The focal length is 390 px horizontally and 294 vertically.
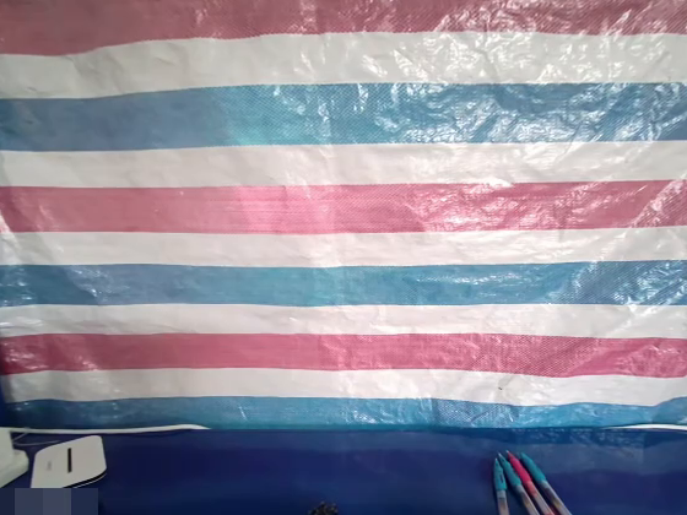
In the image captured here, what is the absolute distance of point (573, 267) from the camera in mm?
502

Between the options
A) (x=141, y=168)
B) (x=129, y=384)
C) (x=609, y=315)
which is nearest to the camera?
(x=609, y=315)

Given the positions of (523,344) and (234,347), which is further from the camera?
(234,347)

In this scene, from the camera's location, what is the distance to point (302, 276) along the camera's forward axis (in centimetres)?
52.8

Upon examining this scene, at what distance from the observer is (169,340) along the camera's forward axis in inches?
22.84

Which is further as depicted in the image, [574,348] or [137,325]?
[137,325]

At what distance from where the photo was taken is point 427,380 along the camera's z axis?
546 mm

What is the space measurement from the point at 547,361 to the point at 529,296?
120 mm

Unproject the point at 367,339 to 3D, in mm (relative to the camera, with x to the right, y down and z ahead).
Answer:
(35, 156, 546)

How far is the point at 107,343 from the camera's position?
1.933 ft

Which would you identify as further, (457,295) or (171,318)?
(171,318)

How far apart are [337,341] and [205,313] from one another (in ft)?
0.63

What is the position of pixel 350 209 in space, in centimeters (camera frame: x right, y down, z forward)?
(1.0, -7.6, 48.8)

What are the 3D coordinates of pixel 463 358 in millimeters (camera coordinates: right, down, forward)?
(172, 191, 532)

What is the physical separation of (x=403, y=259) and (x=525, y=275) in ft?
0.55

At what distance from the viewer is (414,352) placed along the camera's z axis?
0.54 meters

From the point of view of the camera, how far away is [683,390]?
48.4 cm

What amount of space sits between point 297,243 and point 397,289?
0.15 meters

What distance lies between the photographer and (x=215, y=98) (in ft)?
1.53

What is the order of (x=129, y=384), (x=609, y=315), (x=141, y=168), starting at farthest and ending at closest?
(x=129, y=384), (x=141, y=168), (x=609, y=315)

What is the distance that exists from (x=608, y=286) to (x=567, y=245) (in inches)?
3.64

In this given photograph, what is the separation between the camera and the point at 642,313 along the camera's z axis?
18.26 inches

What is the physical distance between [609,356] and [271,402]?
485 mm
